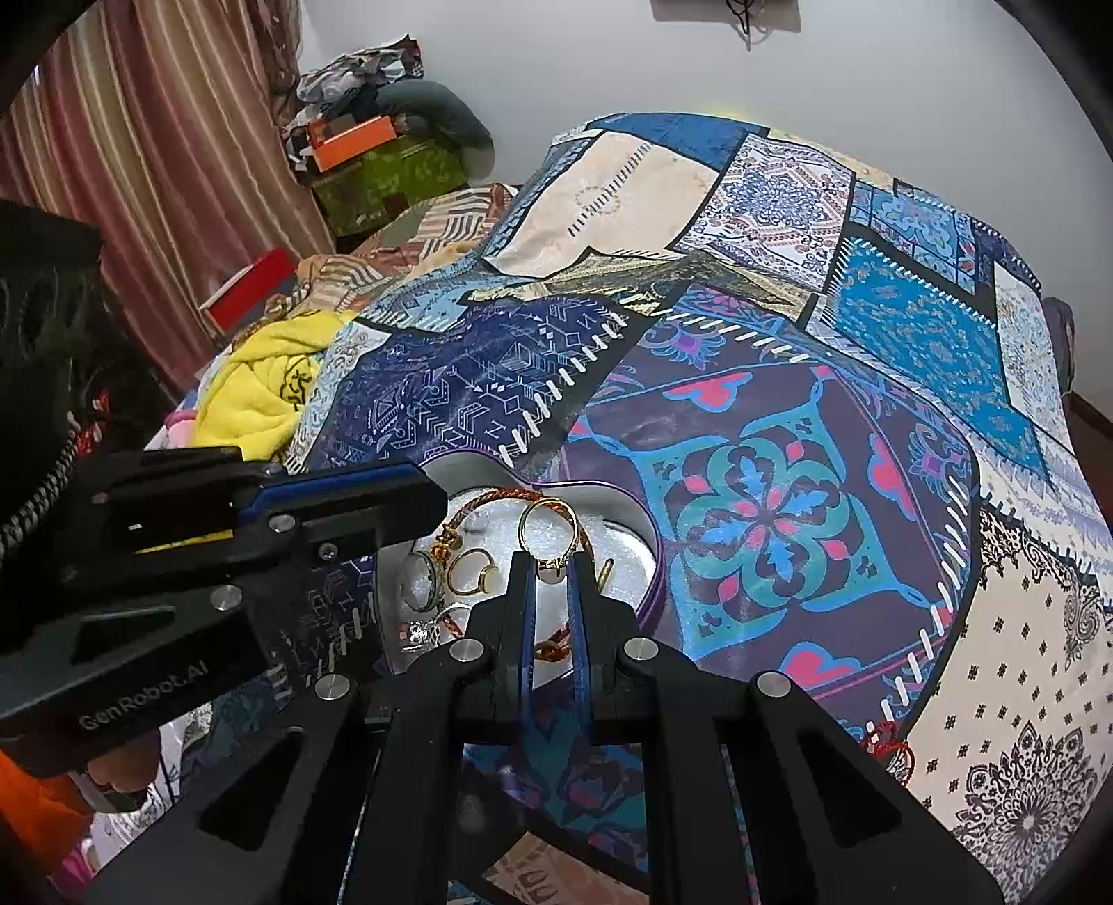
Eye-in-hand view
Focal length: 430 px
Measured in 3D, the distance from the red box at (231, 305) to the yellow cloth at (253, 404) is 75.8 cm.
